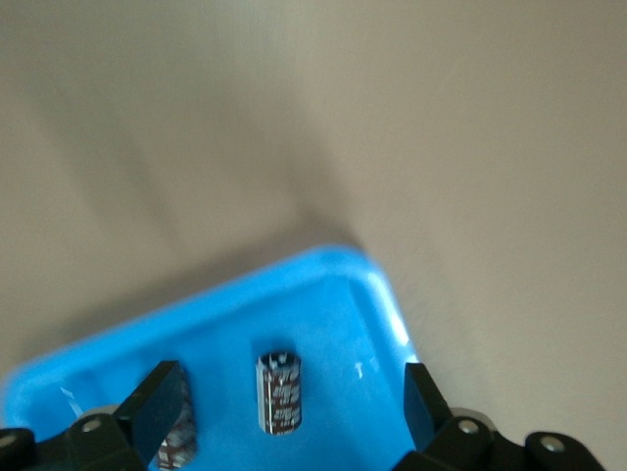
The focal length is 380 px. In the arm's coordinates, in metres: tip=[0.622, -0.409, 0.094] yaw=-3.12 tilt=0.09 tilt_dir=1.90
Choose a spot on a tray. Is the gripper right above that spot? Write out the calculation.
Tray: at (333, 294)
Going straight down, the gripper lands at: (297, 305)
Error right in the image ~ 0.025 m
Error up in the image ~ 0.006 m
Image right, in the arm's axes = (cos(yaw), sin(yaw)) = (cos(-3.12), sin(-3.12)) = (-1.000, -0.022)
Image up, in the arm's axes = (-sin(yaw), cos(yaw)) = (0.022, -1.000)
Move = error right * image right + error up * image up = 0.025 * (-1.000, -0.022) + 0.006 * (0.022, -1.000) = (-0.025, -0.007) m
New position = tip + move = (0.622, -0.409) + (-0.025, -0.007) = (0.597, -0.416) m
Distance to move = sqrt((-0.025)**2 + (-0.007)**2) = 0.026 m
Lined up (within 0.02 m)? 0.026 >= 0.02, so no
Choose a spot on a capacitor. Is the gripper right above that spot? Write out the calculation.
Capacitor: at (280, 392)
Going straight down, the gripper lands at: (297, 305)
Error right in the image ~ -0.012 m
Error up in the image ~ -0.052 m
Image right, in the arm's axes = (cos(yaw), sin(yaw)) = (cos(-3.12), sin(-3.12)) = (-1.000, -0.022)
Image up, in the arm's axes = (-sin(yaw), cos(yaw)) = (0.022, -1.000)
Move = error right * image right + error up * image up = -0.012 * (-1.000, -0.022) + (-0.052) * (0.022, -1.000) = (0.011, 0.052) m
New position = tip + move = (0.622, -0.409) + (0.011, 0.052) = (0.633, -0.357) m
Distance to move = sqrt(0.011**2 + 0.052**2) = 0.053 m
Lined up (within 0.02 m)? 0.053 >= 0.02, so no
